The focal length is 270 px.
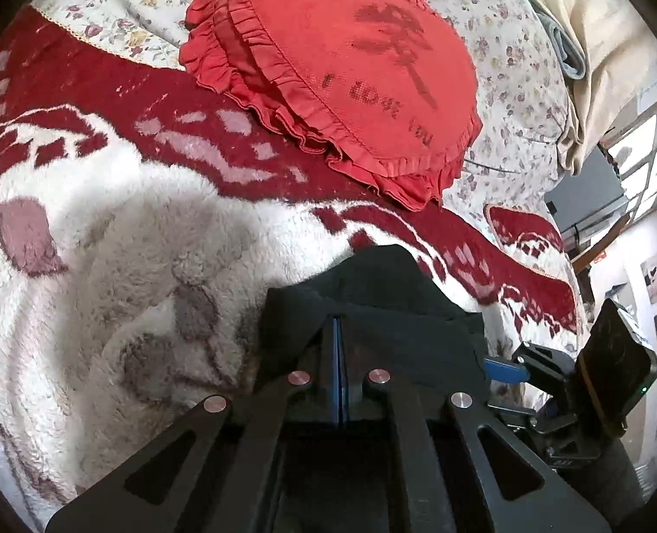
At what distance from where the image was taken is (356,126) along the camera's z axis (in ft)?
0.63

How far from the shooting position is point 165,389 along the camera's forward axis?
69mm

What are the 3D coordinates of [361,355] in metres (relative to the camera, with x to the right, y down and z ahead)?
(0.012, 0.032, 0.091)

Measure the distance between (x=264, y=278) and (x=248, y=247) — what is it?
1.6 cm

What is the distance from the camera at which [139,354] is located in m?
0.07

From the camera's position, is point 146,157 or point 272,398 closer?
point 272,398

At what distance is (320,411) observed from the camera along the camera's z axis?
0.07 metres

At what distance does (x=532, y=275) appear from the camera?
1.530ft

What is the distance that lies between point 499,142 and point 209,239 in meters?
0.66

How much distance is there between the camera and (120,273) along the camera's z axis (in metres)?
0.07

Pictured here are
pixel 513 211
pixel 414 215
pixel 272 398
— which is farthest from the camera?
pixel 513 211

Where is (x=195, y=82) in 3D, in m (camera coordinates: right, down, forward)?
(-0.103, -0.142, 0.150)

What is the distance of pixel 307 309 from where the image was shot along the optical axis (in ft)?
0.35

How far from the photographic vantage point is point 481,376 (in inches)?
5.71

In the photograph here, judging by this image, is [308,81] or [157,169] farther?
[308,81]

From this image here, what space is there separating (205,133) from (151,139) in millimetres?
31

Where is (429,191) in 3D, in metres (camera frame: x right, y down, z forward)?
(0.107, -0.080, 0.261)

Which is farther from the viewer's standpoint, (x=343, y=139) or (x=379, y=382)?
(x=343, y=139)

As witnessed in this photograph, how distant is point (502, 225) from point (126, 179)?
708 mm

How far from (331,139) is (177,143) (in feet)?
0.37

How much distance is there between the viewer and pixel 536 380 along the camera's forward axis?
6.16 inches

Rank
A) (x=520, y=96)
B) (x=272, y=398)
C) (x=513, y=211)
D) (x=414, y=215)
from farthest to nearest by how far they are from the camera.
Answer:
(x=513, y=211), (x=520, y=96), (x=414, y=215), (x=272, y=398)

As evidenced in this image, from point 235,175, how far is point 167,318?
0.261 feet
